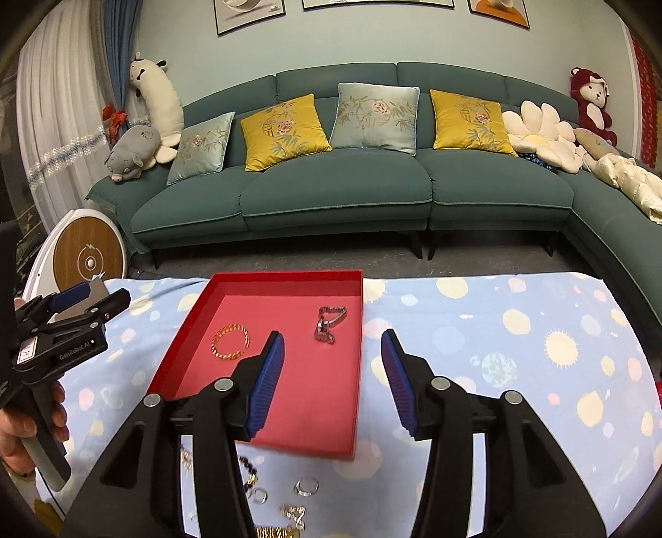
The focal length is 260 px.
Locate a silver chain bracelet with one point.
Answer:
(329, 323)

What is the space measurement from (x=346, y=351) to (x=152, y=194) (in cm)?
142.1

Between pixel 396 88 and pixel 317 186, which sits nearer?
pixel 317 186

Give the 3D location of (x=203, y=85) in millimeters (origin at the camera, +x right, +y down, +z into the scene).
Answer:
(-876, -1255, 1250)

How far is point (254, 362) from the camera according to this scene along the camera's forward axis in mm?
91

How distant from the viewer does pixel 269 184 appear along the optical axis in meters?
0.91

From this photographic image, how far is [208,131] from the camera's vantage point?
1.15 m

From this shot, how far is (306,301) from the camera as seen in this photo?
0.38m

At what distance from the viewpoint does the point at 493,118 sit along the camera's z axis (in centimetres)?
90.7

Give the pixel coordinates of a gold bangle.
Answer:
(231, 342)

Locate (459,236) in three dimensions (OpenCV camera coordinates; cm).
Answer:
(62.2, -15.6, 112.5)

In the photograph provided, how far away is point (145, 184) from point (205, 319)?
1265 mm

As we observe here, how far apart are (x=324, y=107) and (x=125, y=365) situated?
1.37 m

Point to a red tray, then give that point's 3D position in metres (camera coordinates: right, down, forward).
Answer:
(182, 331), at (-0.202, 0.086, 0.297)

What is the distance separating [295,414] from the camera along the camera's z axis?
242 millimetres

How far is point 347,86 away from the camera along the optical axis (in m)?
1.07

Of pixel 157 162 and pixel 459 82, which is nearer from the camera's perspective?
pixel 459 82

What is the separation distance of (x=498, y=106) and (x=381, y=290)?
136.2cm

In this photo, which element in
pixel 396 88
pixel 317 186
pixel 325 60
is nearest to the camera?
pixel 317 186

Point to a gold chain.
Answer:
(275, 532)

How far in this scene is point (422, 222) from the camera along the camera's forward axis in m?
0.90
